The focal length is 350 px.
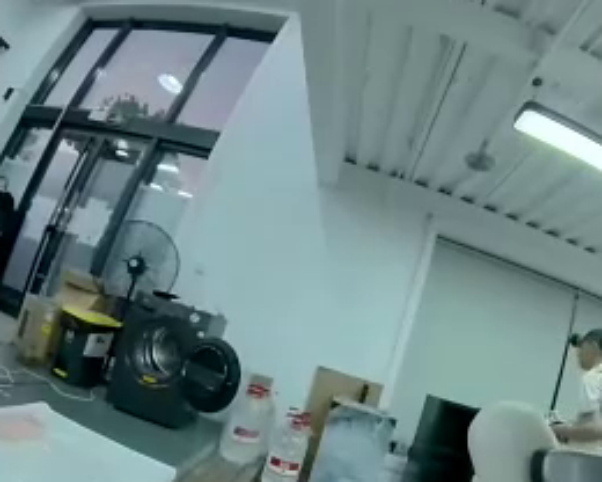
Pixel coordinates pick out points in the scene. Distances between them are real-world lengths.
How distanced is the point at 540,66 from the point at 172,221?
3.513 m

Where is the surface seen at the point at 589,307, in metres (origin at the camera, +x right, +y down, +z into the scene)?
(3.063, 0.596, 2.904)

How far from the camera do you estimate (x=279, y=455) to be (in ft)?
6.816

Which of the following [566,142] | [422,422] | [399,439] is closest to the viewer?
[566,142]

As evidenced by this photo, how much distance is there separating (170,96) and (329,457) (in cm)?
435.9

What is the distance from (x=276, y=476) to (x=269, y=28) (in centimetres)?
497.4

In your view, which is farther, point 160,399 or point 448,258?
point 448,258

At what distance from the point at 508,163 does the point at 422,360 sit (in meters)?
1.855

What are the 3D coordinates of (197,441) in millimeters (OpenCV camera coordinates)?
(-767, 1349, 2179)

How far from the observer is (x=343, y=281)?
10.236 feet

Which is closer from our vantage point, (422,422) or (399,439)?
(422,422)

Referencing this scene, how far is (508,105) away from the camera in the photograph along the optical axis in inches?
76.09

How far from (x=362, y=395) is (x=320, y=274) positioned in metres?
1.138

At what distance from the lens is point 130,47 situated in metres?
4.719

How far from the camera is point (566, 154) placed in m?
2.005

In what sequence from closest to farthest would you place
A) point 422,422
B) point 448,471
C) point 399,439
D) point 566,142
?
point 566,142, point 448,471, point 422,422, point 399,439

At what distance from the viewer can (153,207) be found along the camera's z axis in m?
3.892

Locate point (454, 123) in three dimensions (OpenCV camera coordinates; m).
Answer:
(1.051, -0.867, 2.321)

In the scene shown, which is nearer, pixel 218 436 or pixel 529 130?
pixel 529 130

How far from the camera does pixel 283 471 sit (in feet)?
6.636

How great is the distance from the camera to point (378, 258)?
315.1 cm

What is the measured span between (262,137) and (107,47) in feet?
10.410

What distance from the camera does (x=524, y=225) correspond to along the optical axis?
3.118 m
